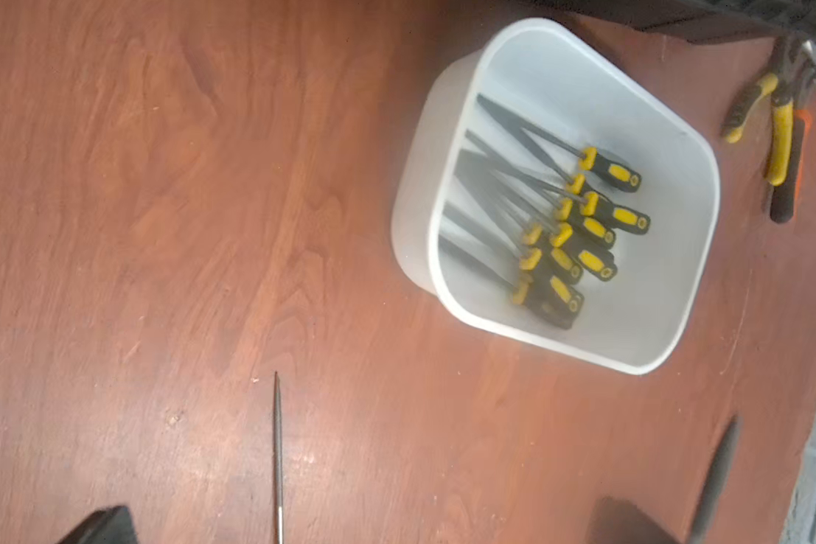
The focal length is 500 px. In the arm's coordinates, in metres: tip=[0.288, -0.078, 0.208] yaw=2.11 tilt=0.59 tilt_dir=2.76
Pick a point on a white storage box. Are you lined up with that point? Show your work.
White storage box: at (536, 69)
Spot straight below the gripper: (195, 297)
Offset right in the image: about 0.211 m
Offset up in the image: about 0.123 m
Image right, in the arm's axes = (cos(yaw), sin(yaw)) = (cos(2.11), sin(2.11)) = (-0.513, 0.858)
Image up, in the arm's axes = (-sin(yaw), cos(yaw)) = (-0.858, -0.513)
Move = offset right * image right + offset up * image up = 0.211 * (-0.513, 0.858) + 0.123 * (-0.858, -0.513) = (-0.214, 0.118) m
Goal = tip + move = (0.288, -0.078) + (-0.214, 0.118) = (0.074, 0.040) m
Length of the move = sqrt((-0.214)^2 + 0.118^2) = 0.244 m
Lined up (within 0.02 m)? 0.244 >= 0.02, so no
